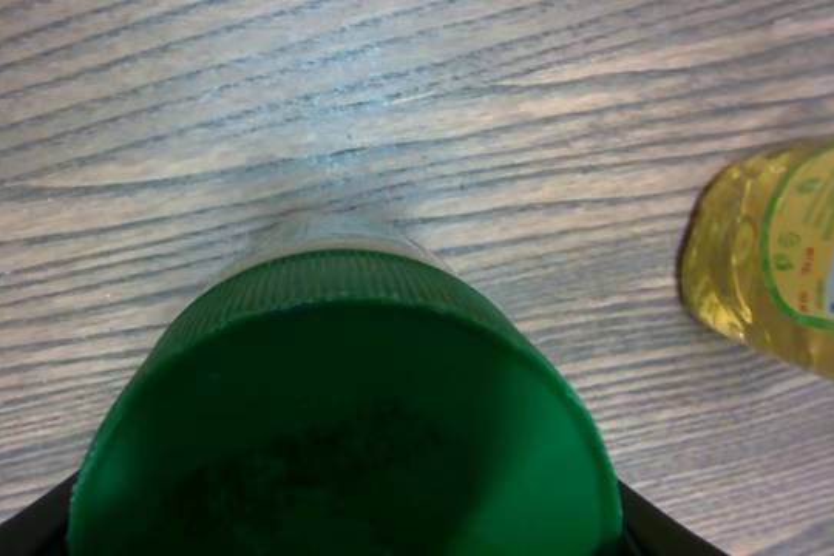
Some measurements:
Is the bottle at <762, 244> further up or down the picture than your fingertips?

In the picture, the bottle at <762, 244> appears further up.

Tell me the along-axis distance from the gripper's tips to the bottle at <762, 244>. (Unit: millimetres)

Something like 50 mm.

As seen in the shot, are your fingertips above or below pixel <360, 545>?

In the shot, the fingertips are above pixel <360, 545>.

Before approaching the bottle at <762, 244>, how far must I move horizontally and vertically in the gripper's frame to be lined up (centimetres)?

Move 11.0 cm right and 2.3 cm up.

